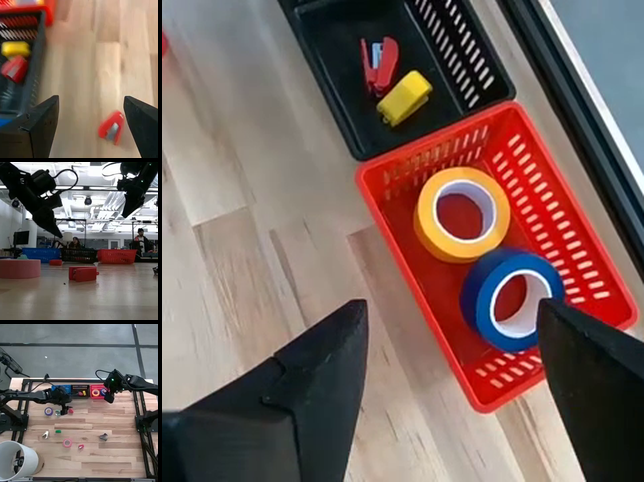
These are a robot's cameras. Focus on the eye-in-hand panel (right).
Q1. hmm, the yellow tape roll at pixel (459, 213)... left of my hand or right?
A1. Right.

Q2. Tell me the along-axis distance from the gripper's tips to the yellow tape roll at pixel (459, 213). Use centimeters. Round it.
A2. Around 20 centimeters.

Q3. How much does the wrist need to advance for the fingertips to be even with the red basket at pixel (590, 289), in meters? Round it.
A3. Around 0.15 meters.

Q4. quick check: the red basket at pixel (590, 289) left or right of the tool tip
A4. Right.

